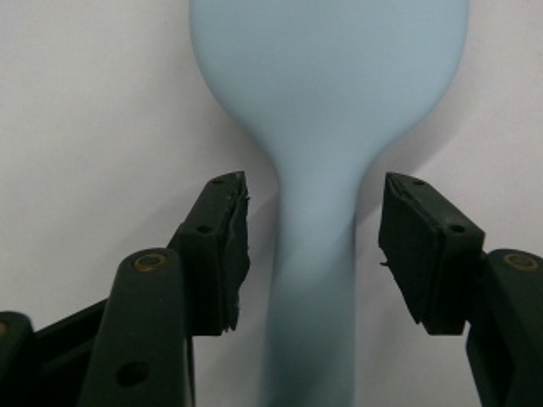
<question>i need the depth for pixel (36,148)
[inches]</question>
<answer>about 5.0 in</answer>
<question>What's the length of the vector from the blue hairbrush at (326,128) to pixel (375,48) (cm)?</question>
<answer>about 2.3 cm</answer>
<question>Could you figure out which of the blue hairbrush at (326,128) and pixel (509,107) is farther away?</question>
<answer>pixel (509,107)</answer>
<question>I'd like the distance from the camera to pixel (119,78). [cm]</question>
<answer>about 12.8 cm</answer>
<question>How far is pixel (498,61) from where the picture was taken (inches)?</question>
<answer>about 4.8 in</answer>
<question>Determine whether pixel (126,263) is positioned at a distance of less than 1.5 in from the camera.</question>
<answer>no</answer>
